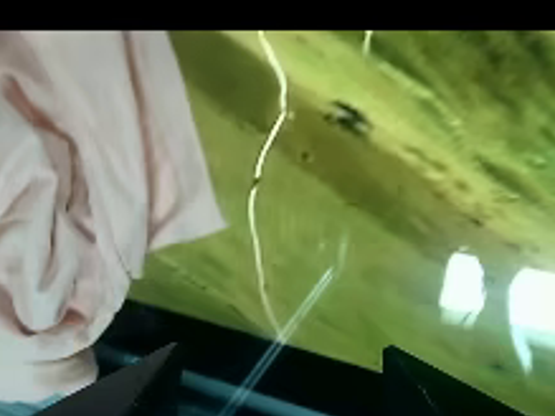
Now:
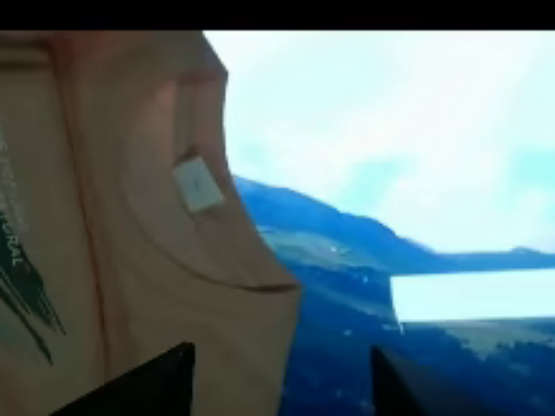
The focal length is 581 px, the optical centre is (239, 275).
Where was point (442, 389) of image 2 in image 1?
on the gripper
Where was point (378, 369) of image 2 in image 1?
on the gripper
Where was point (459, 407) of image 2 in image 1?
on the gripper
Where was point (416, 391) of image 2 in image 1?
on the gripper
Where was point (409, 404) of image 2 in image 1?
on the gripper
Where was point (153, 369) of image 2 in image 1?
on the gripper
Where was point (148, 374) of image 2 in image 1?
on the gripper
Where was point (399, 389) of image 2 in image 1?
on the gripper
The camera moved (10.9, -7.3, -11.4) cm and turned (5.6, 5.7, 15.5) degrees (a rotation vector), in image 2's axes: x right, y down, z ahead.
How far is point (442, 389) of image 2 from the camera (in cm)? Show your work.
Same point in image 1: it moves with the camera, so can't triangulate
Depth by eye ~ 13.3 cm
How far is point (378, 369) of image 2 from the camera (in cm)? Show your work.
Same point in image 1: it moves with the camera, so can't triangulate
Depth by eye ~ 15.9 cm
